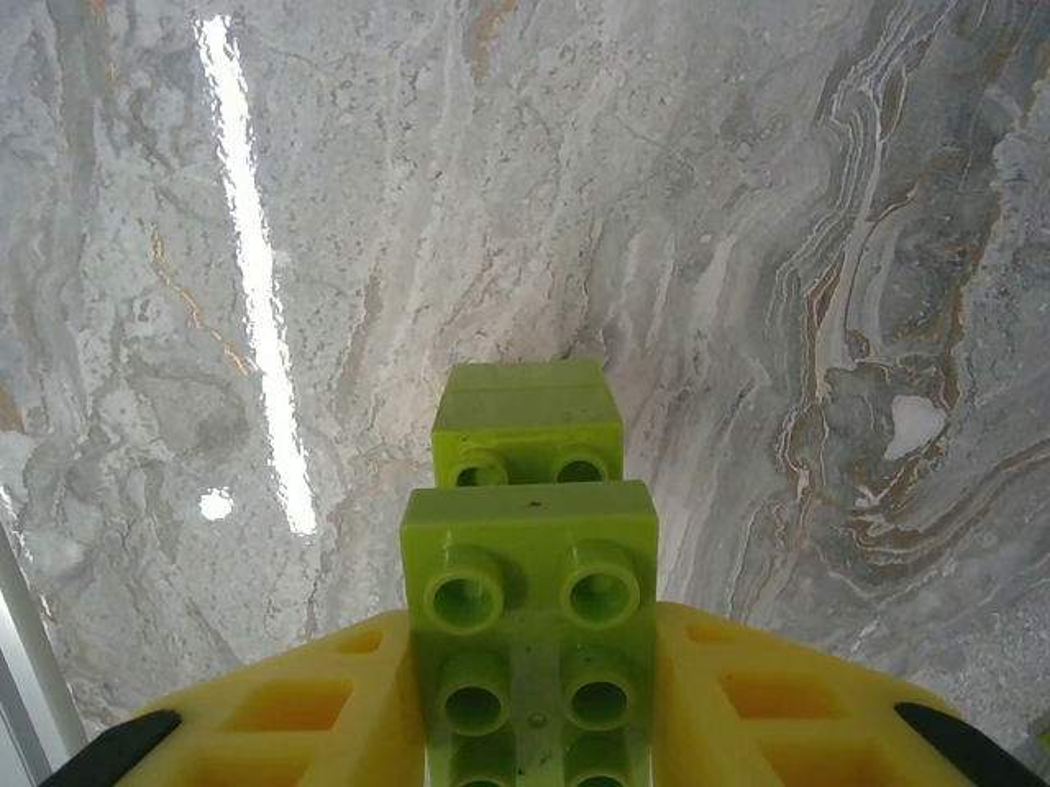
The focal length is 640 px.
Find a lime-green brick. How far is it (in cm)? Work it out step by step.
Pixel: (530, 577)
Edge pixels: (414, 633), (653, 633)
Apparent size = 653 - 414 = 239 px
Real size ~ 3.1 cm
Depth = focal length * real size / apparent size = 640 * 3.1 / 239 = 8.3 cm
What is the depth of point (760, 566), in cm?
21.3
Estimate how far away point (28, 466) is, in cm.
19.8
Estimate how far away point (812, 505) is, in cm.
20.6
